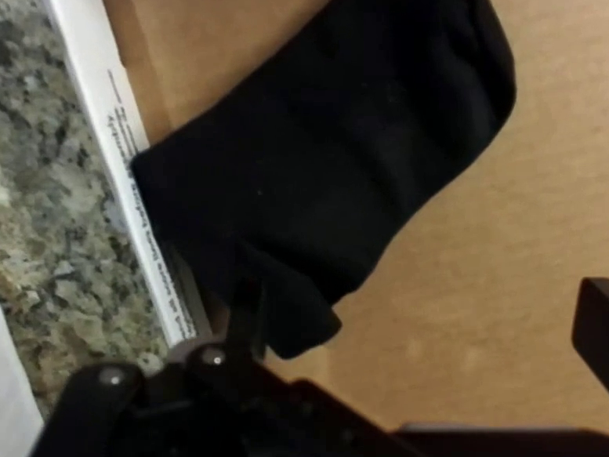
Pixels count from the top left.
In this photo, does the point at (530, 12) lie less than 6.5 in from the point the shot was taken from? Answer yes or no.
No.
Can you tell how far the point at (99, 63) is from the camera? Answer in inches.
Estimated at 7.6 in.
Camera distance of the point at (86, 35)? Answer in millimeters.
Roughly 187 mm from the viewpoint.
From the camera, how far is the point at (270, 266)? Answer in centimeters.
Its depth is about 20.3 cm.
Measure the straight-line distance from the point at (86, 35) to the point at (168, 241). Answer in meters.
0.071 m
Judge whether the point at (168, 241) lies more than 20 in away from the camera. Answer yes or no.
No.
